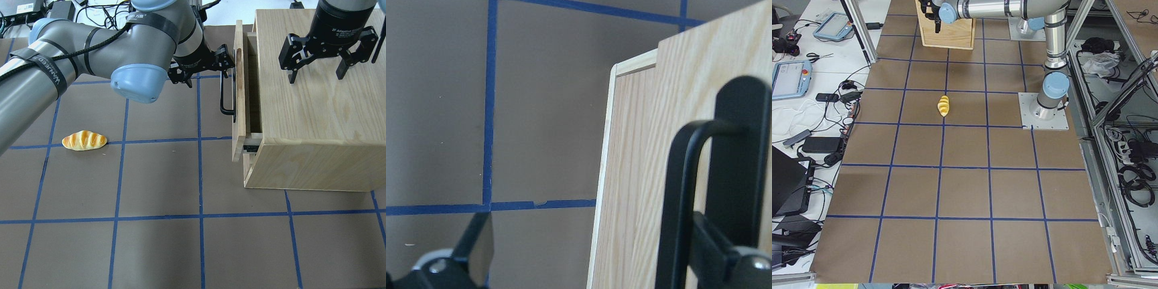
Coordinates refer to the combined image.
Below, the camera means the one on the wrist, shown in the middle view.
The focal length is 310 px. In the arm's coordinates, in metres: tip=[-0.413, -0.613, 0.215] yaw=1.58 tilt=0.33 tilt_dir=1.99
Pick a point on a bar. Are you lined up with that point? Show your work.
Bar: pixel (676, 214)
Going straight down, the gripper lands at: (521, 166)
Gap right in the picture ≈ 0.030 m
Gap up in the picture ≈ 0.010 m, ignoring height (the point only appears below the landing spot because of the viewpoint)
Picture right, in the arm's axes = (cos(yaw), sin(yaw)) = (cos(1.58), sin(1.58)) = (-0.009, 1.000)
Picture up, in the arm's axes = (-sin(yaw), cos(yaw)) = (-1.000, -0.009)
Move = gap right * picture right + gap up * picture up = 0.030 * (-0.009, 1.000) + 0.010 * (-1.000, -0.009) = (-0.010, 0.030) m
New position = tip + move = (-0.413, -0.613) + (-0.010, 0.030) = (-0.423, -0.583) m
Length of the move = sqrt((-0.010)^2 + 0.030^2) = 0.032 m
Lined up (within 0.02 m)? 0.032 >= 0.02, so no
